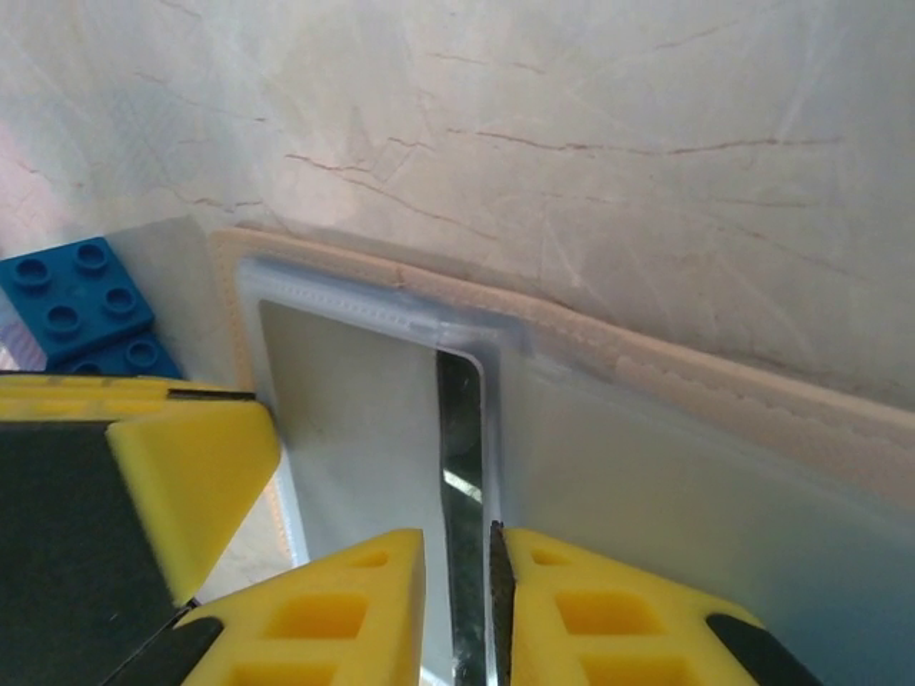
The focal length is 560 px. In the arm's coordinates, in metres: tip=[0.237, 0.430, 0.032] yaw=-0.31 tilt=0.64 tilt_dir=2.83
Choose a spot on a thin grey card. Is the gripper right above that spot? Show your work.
Thin grey card: at (363, 438)
Going straight down, the gripper lands at: (479, 535)
Gap right in the picture ≈ -0.027 m
Gap up in the picture ≈ 0.008 m
Picture right, in the arm's axes = (cos(yaw), sin(yaw)) = (cos(-0.31), sin(-0.31)) = (0.952, -0.305)
Picture up, in the arm's axes = (-sin(yaw), cos(yaw)) = (0.305, 0.952)
Move = gap right · picture right + gap up · picture up = -0.027 · (0.952, -0.305) + 0.008 · (0.305, 0.952) = (-0.023, 0.016) m
Goal = tip + move = (0.237, 0.430) + (-0.023, 0.016) = (0.214, 0.446) m
Distance to move = √((-0.023)² + 0.016²) = 0.028 m
Lined up (within 0.02 m)? 0.028 ≥ 0.02, so no
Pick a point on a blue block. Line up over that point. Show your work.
Blue block: at (79, 293)
Going straight down, the gripper lands at: (479, 535)
Gap right in the picture ≈ -0.142 m
Gap up in the picture ≈ 0.014 m
Picture right, in the arm's axes = (cos(yaw), sin(yaw)) = (cos(-0.31), sin(-0.31)) = (0.952, -0.305)
Picture up, in the arm's axes = (-sin(yaw), cos(yaw)) = (0.305, 0.952)
Move = gap right · picture right + gap up · picture up = -0.142 · (0.952, -0.305) + 0.014 · (0.305, 0.952) = (-0.131, 0.057) m
Goal = tip + move = (0.237, 0.430) + (-0.131, 0.057) = (0.106, 0.487) m
Distance to move = √((-0.131)² + 0.057²) = 0.143 m
Lined up before moving (within 0.02 m)? 0.143 ≥ 0.02, so no
